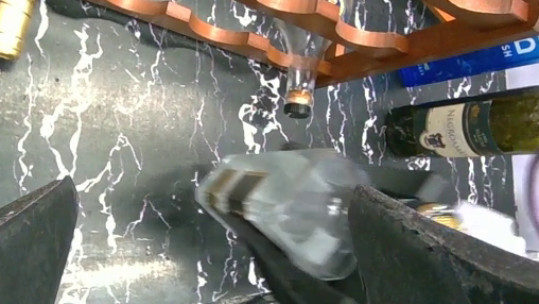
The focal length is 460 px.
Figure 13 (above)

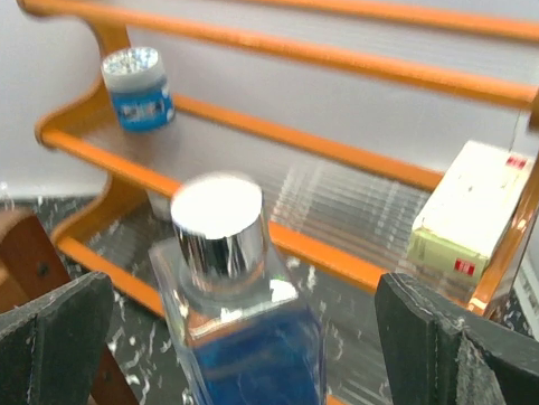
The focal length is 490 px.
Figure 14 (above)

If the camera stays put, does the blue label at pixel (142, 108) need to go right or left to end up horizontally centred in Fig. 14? right
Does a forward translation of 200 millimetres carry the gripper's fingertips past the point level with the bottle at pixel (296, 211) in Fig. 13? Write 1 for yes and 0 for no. 1
